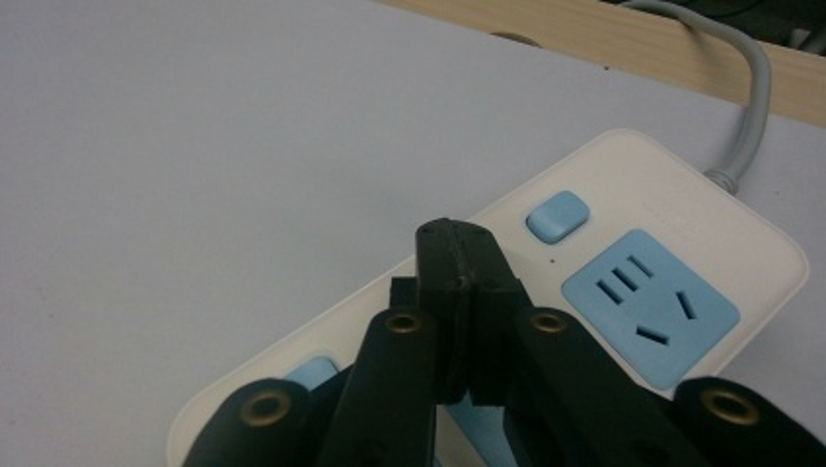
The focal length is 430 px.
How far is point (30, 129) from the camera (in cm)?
18.8
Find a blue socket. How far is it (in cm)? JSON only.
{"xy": [651, 310], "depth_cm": 10.9}
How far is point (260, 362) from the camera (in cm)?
9.1
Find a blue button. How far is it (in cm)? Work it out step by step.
Pixel: (560, 216)
Opposite edges: (546, 201), (570, 234)
Size in the image = sqrt((570 - 546)**2 + (234 - 201)**2) = 41 px
True size ~ 1.2 cm
Depth = focal length * true size / size in the image = 430 * 1.2 / 41 = 12.6 cm
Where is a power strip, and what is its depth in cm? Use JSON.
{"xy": [626, 195], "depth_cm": 12.8}
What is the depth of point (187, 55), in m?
0.215
